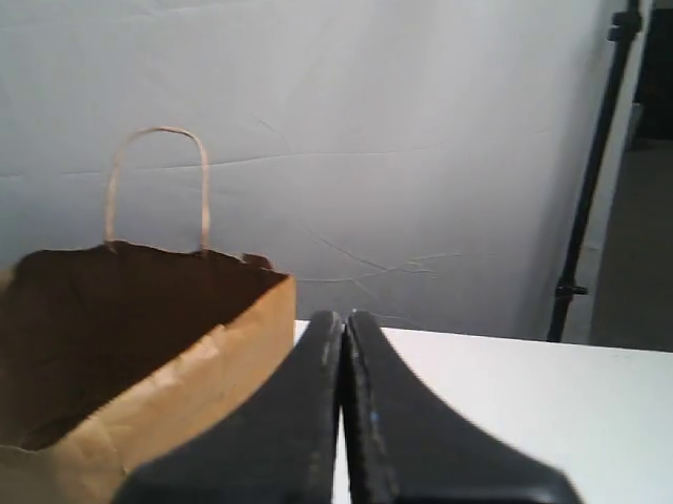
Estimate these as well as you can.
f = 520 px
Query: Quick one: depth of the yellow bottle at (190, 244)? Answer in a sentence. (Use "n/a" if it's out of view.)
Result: n/a
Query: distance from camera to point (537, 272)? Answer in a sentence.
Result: The estimated depth of point (537, 272) from the camera is 36 in.
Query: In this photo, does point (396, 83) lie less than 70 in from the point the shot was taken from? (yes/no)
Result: Yes
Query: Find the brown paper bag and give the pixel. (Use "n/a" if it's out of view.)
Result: (138, 358)
